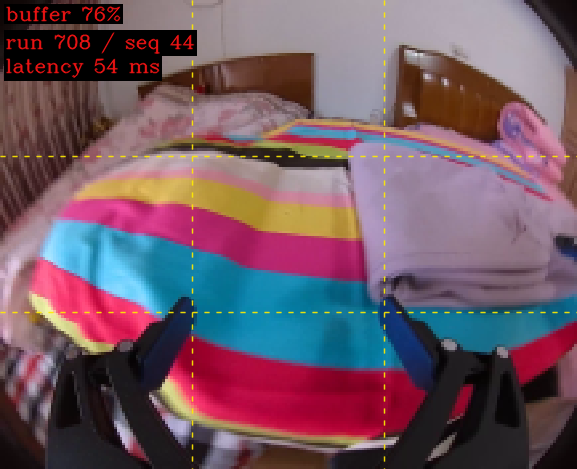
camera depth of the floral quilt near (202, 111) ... 1.143 m
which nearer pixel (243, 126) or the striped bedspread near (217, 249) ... the striped bedspread near (217, 249)
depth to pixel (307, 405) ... 0.088 m
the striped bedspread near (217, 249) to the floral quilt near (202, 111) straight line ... 1.337 m
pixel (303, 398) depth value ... 0.092 m
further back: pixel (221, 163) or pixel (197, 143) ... pixel (197, 143)
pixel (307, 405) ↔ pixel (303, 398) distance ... 0.005 m
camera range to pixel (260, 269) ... 0.157 m
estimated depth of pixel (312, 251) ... 0.171 m
